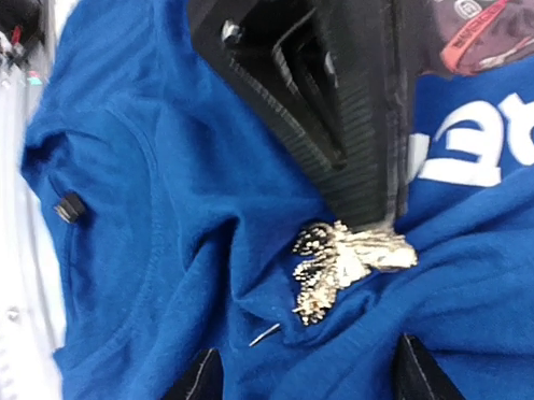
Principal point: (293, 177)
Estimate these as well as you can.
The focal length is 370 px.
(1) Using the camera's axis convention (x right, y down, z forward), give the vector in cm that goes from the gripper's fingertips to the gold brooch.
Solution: [1.3, -3.0, 0.6]
